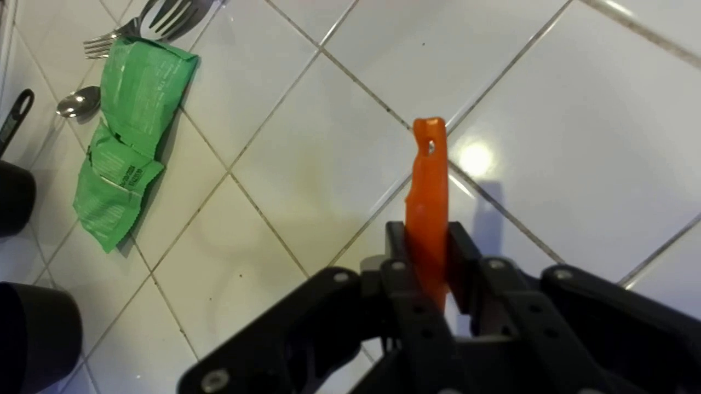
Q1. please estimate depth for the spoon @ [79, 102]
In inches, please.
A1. 15.1

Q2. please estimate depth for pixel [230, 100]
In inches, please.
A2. 12.3

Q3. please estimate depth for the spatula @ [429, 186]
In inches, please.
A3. 6.1

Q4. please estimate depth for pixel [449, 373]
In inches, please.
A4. 3.0

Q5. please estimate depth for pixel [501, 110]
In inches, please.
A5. 8.5

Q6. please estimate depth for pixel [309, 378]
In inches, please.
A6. 4.1

